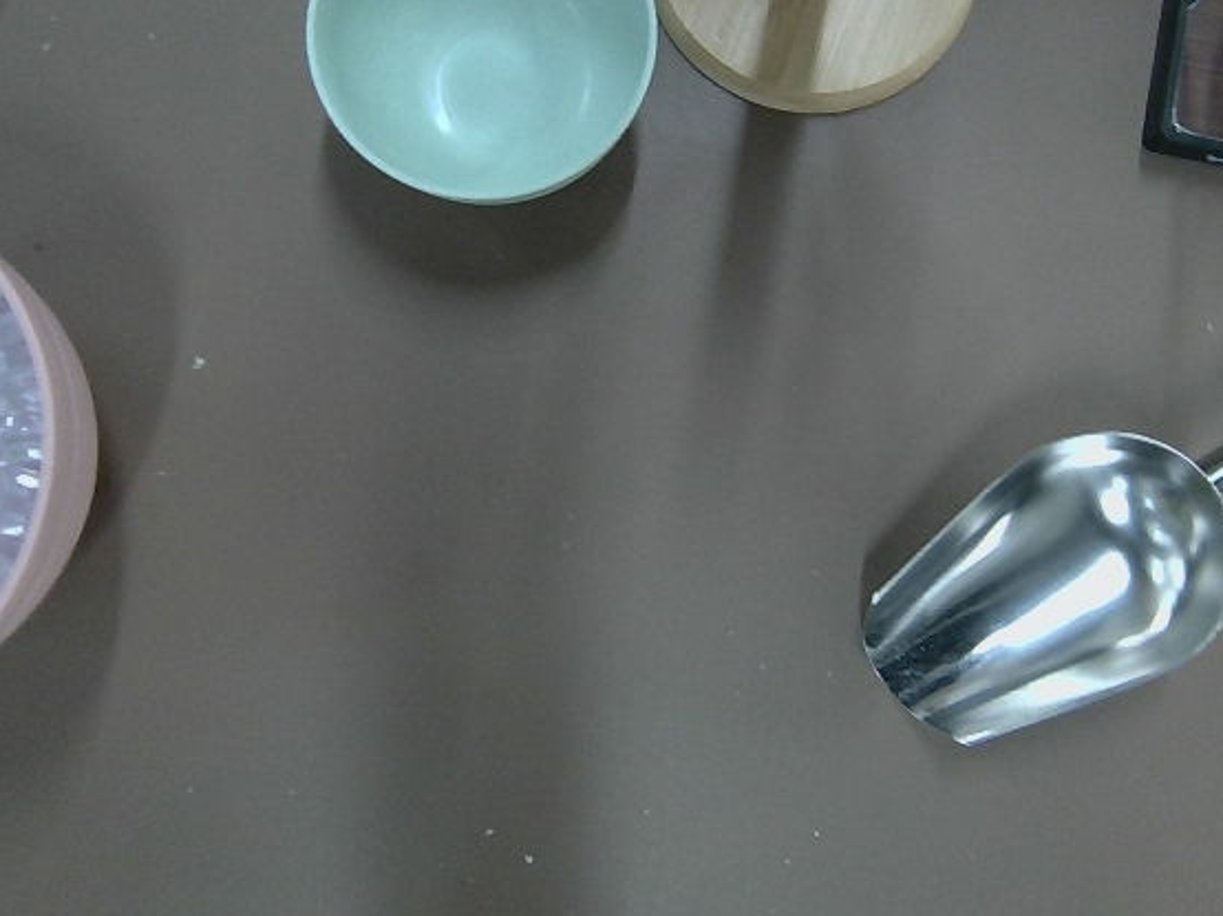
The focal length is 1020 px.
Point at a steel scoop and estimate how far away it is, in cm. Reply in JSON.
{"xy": [1089, 574], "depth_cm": 40.6}
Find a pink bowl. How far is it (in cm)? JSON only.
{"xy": [67, 409], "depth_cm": 35.1}
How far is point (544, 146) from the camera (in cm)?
43.5
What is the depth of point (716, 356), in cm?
44.0
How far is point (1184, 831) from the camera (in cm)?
42.4
